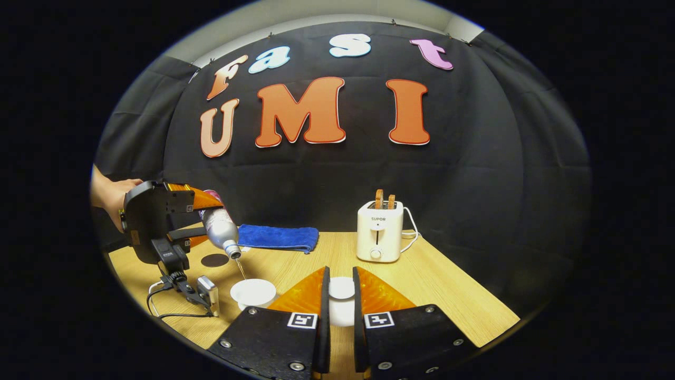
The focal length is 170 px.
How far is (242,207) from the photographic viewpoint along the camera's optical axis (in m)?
0.707

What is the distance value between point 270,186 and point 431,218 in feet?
2.241

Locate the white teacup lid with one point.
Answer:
(342, 289)

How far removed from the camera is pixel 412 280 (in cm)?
31.9

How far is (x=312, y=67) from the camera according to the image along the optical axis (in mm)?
529

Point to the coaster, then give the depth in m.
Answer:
(215, 259), 0.400 m

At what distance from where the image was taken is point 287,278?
1.183ft

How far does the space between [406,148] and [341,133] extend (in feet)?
0.815

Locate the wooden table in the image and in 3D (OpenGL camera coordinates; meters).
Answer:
[454,300], at (0.230, -0.239, -0.207)

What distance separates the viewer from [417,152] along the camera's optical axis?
1.830ft

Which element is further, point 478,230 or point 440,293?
point 478,230

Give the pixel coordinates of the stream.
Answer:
(241, 269)

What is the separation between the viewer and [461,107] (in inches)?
18.25

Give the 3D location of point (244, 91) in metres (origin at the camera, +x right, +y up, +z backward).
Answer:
(-0.461, 0.573, -0.581)

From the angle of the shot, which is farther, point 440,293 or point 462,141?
point 462,141

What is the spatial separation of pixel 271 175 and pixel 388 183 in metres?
0.469

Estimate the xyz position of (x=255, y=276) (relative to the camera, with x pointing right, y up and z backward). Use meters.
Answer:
(-0.218, -0.244, -0.353)

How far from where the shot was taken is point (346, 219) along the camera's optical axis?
66.8 centimetres

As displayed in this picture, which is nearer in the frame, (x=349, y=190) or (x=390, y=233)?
(x=390, y=233)

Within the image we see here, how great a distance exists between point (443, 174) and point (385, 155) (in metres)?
0.247

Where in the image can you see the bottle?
(221, 231)

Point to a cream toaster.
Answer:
(379,237)

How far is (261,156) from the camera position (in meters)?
0.645
